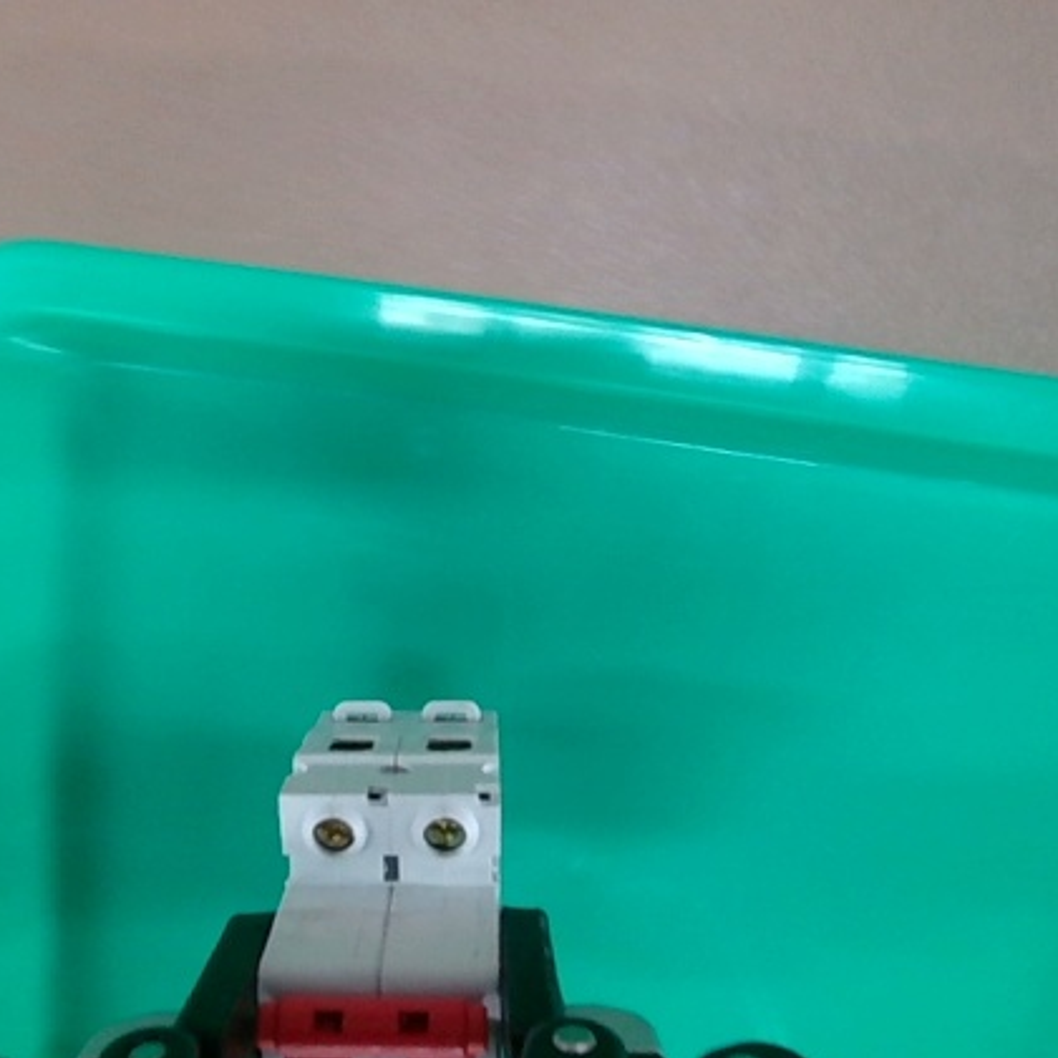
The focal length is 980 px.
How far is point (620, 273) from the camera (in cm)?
21.0
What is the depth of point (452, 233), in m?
0.21
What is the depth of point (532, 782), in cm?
24.2
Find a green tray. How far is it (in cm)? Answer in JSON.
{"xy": [855, 648], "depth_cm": 22.6}
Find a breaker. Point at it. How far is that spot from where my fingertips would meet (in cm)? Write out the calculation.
Where the fingertips would meet: pixel (385, 963), depth ≈ 16.4 cm
Breaker: pixel (379, 971), depth ≈ 13.9 cm
Ahead = object depth - fingertip depth = 13.9 - 16.4 = -2.5 cm
Right of the fingertips ≈ 0.1 cm
Down from the fingertips ≈ -0.8 cm
Total distance = sqrt(ahead^2 + right^2 + down^2) = sqrt((-2.5)^2 + 0.1^2 + (-0.8)^2) = 2.6 cm
